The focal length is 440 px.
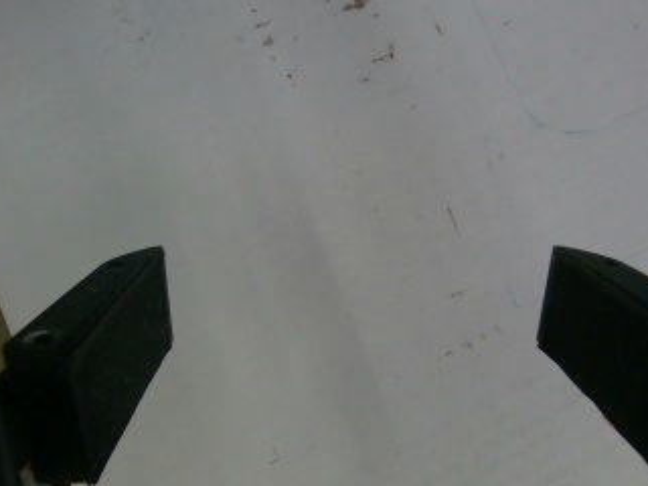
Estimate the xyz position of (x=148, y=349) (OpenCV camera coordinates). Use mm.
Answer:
(-33, 20, 83)

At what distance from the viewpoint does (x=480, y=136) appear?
24.3cm

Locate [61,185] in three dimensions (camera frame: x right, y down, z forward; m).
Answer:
(-0.138, -0.031, 0.228)

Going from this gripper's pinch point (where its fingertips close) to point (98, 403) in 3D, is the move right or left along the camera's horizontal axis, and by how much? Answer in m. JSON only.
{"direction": "left", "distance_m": 0.040}

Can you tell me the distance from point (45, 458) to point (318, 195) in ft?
0.608

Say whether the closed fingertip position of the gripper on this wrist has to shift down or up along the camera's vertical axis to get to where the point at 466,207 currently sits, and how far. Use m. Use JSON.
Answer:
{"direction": "up", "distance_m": 0.026}

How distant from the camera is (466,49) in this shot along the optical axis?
24.6cm

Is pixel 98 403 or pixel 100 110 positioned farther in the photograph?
pixel 100 110

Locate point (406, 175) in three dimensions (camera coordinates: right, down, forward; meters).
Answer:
(0.044, -0.037, 0.239)

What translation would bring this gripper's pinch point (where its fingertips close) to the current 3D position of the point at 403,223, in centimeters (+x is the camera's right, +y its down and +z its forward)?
(3.7, -1.7, 12.4)

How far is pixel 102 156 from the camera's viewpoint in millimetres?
230

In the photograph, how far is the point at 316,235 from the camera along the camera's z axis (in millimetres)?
234

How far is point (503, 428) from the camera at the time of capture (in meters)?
0.232

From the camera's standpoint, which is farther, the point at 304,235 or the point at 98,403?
the point at 304,235

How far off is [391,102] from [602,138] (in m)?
0.119

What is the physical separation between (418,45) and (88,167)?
0.626 ft

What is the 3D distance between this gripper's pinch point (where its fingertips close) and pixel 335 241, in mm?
121

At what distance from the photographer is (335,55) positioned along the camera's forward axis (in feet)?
0.791

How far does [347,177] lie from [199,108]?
0.288 ft

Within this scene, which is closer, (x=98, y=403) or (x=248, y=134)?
(x=98, y=403)

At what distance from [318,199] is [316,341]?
0.075 m

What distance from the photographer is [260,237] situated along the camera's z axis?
0.232 metres

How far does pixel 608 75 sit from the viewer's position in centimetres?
25.0

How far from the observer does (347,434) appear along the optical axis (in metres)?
0.227

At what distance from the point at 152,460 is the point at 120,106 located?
0.186 meters
